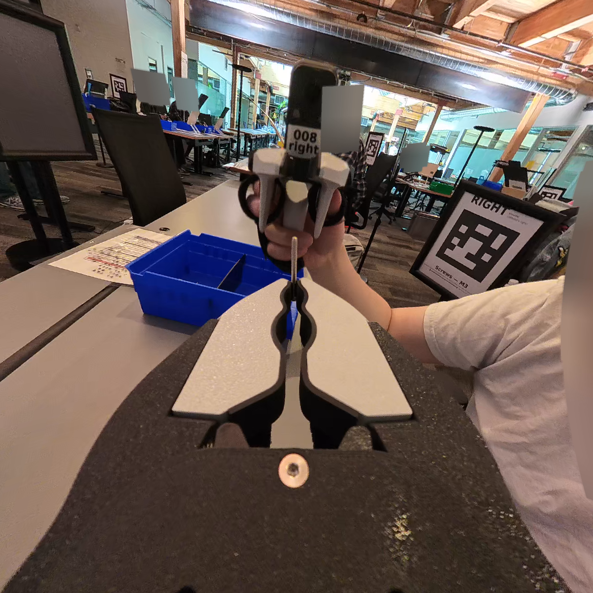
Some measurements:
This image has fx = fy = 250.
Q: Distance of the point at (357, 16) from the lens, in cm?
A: 416
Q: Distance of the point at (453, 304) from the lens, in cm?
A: 38
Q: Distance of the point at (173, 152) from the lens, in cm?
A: 402
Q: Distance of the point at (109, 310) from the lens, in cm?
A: 46
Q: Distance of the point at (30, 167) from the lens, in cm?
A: 216
